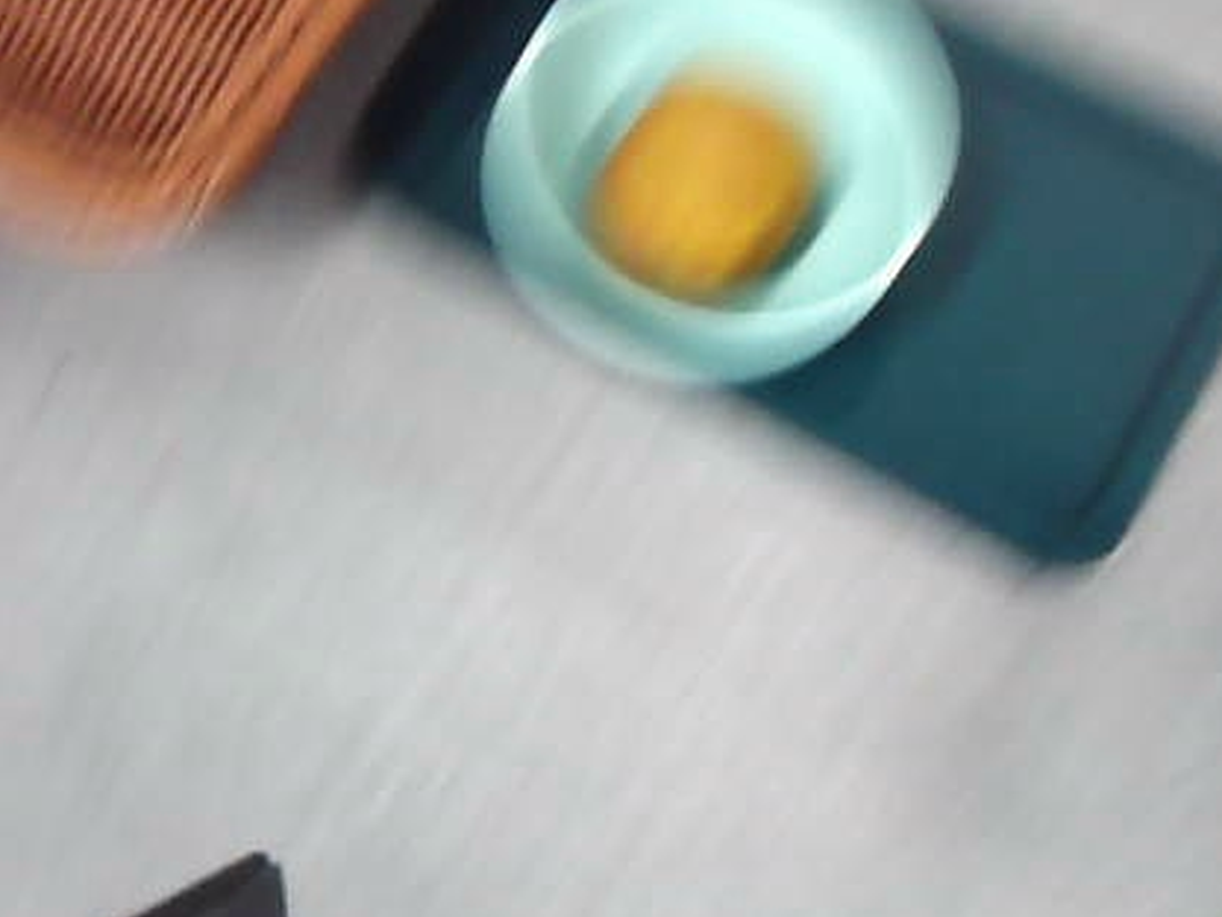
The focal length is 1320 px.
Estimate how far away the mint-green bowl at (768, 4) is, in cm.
36.4
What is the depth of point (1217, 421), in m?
0.418
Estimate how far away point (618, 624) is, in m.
0.398
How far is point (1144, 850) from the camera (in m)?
0.391
